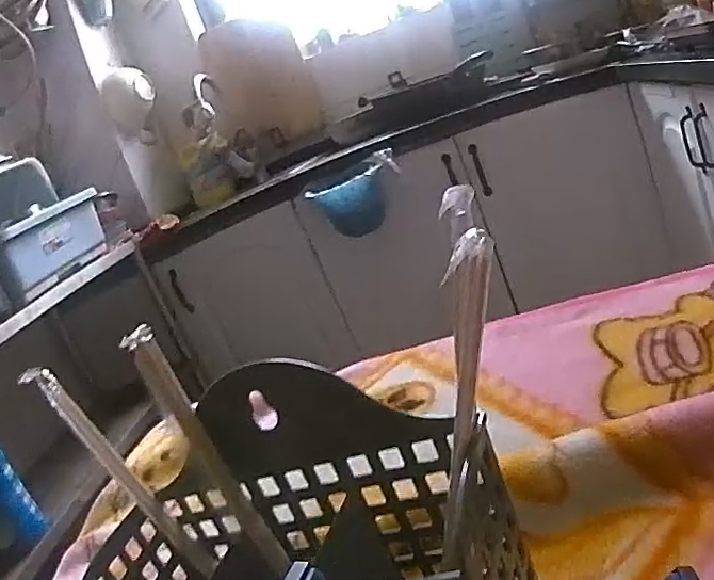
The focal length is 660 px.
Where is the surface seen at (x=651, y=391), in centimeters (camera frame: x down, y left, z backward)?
(6.5, -19.6, -40.3)

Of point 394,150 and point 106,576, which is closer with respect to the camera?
point 106,576

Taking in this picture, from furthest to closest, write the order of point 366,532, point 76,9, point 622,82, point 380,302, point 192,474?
1. point 76,9
2. point 380,302
3. point 622,82
4. point 192,474
5. point 366,532

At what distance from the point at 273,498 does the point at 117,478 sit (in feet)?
0.258

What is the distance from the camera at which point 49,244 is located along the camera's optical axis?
142.5 cm

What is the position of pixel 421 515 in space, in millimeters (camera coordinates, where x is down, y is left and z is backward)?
(93, -25, -260)

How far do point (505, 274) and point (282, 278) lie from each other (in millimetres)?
547

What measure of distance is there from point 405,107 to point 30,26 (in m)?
1.170

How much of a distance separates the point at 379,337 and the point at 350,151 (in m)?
0.470

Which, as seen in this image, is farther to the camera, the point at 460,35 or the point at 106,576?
the point at 460,35

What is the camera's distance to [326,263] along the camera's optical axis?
1.608 m

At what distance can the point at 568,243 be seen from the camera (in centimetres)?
149.6

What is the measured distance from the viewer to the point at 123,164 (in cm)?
189.1

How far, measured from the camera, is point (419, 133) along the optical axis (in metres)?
1.478

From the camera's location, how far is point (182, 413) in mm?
264

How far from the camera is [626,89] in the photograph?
135.9 cm

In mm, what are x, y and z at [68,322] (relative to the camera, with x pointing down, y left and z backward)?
(59, 841, -1776)

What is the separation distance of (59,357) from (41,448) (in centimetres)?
29.0

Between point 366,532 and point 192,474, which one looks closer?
point 366,532

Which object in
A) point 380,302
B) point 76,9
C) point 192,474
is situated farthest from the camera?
point 76,9

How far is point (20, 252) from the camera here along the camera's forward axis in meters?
1.331

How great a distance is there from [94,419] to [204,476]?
4.915 ft

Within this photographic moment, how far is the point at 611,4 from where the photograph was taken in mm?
1693
